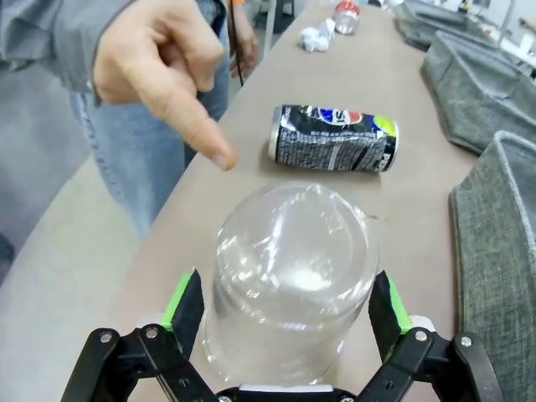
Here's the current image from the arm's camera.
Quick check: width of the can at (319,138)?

5.6 centimetres.

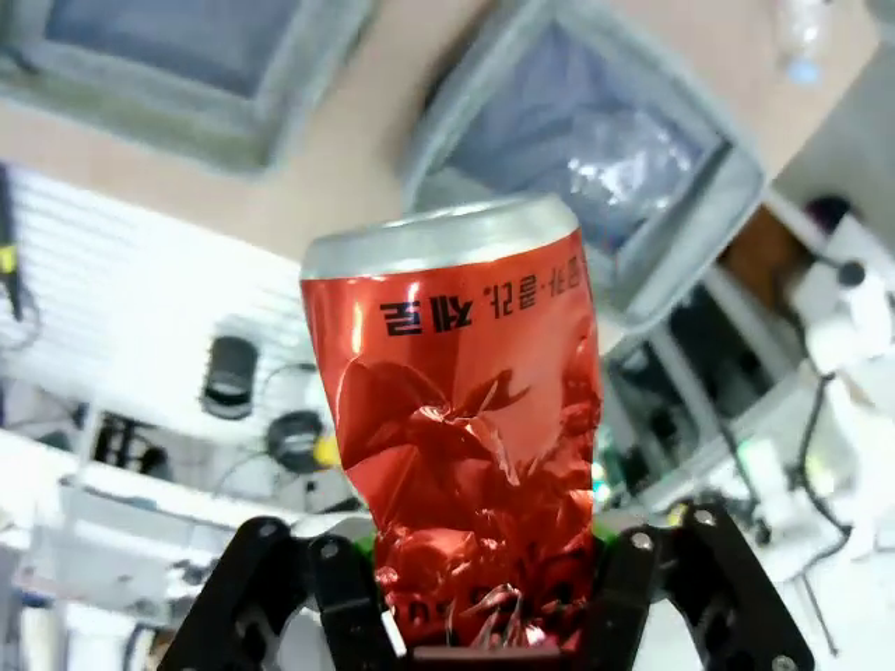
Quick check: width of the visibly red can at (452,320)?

5.3 centimetres.

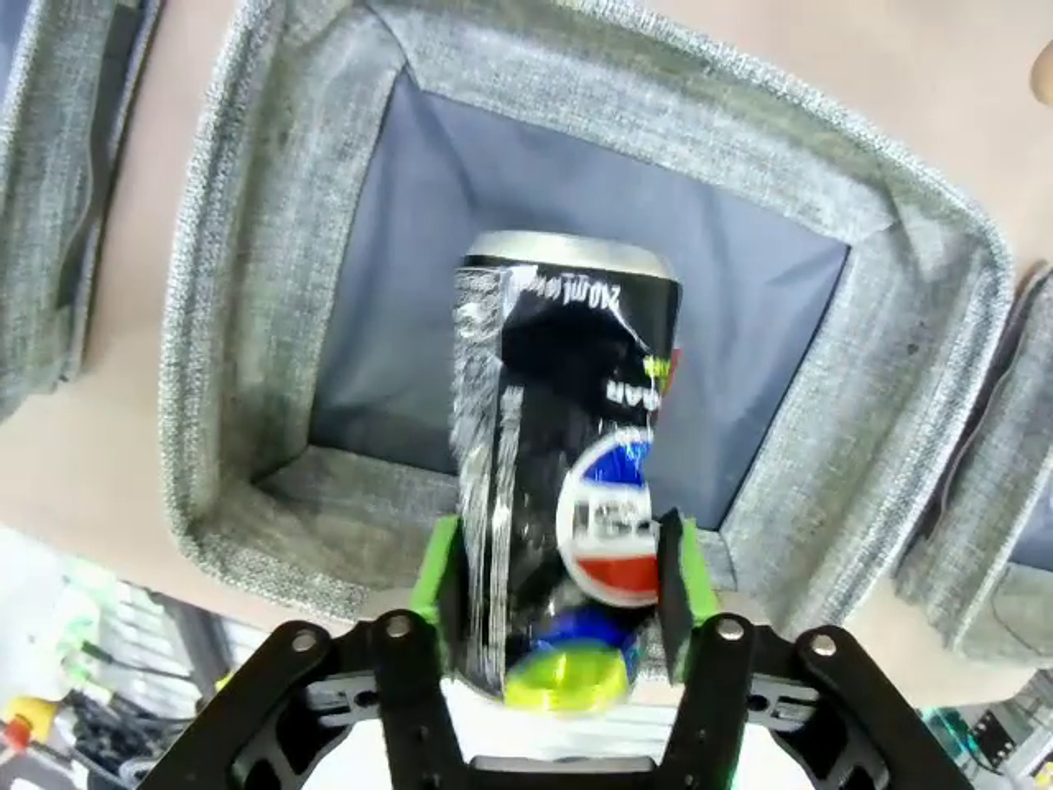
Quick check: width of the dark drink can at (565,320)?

3.8 centimetres.

